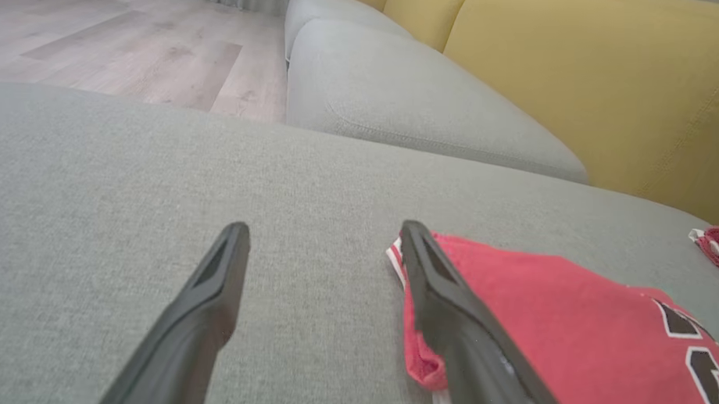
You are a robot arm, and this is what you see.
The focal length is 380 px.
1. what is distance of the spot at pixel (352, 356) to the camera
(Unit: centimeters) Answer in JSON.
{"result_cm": 19.7}
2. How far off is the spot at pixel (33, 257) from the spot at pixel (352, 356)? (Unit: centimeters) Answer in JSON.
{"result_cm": 17.7}
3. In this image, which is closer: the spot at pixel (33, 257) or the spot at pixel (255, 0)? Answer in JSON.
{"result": "spot at pixel (33, 257)"}
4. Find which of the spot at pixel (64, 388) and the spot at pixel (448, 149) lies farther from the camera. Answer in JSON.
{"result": "spot at pixel (448, 149)"}
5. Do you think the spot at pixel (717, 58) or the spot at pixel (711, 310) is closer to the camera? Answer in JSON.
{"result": "spot at pixel (711, 310)"}
